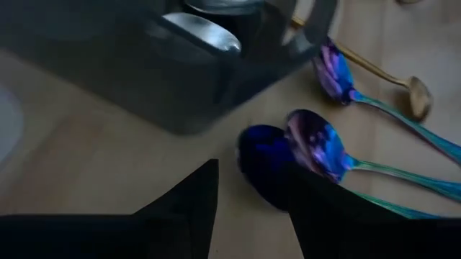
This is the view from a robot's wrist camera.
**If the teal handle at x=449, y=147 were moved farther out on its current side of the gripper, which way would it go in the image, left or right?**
right

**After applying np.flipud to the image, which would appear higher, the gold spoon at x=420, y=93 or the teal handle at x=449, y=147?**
the teal handle

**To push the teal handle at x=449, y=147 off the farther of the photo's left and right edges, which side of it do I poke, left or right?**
right

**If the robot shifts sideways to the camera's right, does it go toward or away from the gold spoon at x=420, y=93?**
toward

